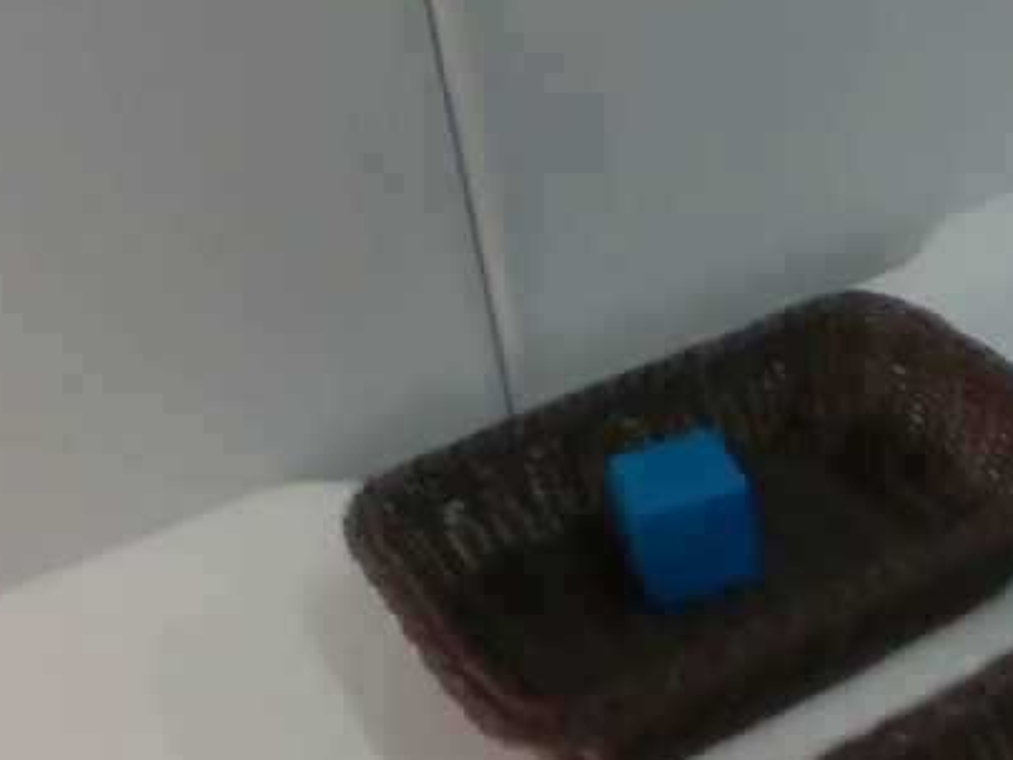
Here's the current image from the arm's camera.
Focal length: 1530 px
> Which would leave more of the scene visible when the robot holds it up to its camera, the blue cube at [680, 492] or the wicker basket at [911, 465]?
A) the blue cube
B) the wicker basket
A
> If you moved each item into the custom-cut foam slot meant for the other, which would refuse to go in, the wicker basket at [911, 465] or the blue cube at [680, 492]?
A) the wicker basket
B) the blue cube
A
